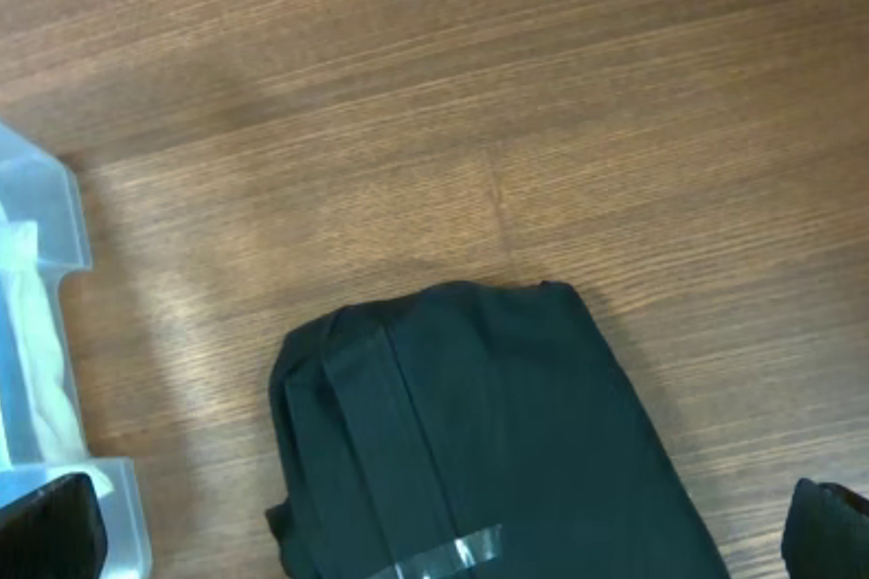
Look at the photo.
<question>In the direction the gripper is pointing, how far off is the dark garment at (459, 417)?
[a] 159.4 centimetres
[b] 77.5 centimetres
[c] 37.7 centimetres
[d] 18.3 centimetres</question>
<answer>d</answer>
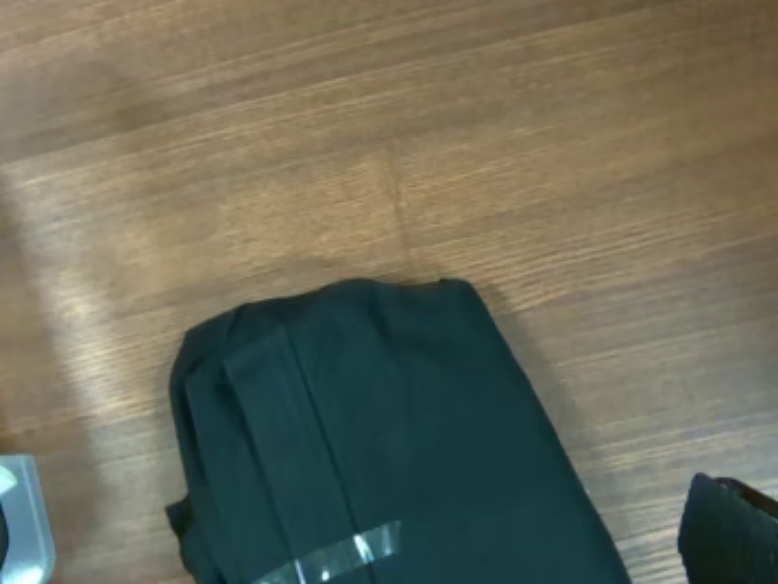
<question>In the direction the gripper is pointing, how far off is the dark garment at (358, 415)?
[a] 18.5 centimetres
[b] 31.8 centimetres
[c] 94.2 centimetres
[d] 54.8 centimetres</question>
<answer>a</answer>
